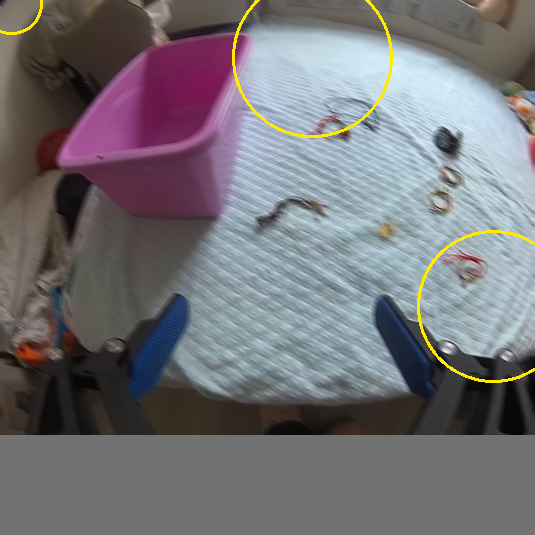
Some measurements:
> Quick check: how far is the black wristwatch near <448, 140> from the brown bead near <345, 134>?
My estimate is 261 mm.
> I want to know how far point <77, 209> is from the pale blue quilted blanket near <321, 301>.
Just about 716 mm.
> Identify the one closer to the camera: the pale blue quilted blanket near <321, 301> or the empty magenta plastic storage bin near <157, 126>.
The pale blue quilted blanket.
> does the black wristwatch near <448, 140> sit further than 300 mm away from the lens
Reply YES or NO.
YES
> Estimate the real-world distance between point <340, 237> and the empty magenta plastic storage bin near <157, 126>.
Looks like 462 mm.
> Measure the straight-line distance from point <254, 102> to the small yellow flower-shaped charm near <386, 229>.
They're about 405 mm apart.
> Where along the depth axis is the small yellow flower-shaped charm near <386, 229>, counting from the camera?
Close to 355 mm.
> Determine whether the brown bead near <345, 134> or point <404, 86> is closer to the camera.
The brown bead near <345, 134> is closer to the camera.
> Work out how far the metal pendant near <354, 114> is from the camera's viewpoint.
It's 500 mm away.
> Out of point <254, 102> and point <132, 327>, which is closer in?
Going with point <132, 327>.
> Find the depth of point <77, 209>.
561 mm or so.
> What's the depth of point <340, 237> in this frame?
The depth is 352 mm.
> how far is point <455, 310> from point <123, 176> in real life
About 532 mm.
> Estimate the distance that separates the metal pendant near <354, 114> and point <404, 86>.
About 289 mm.
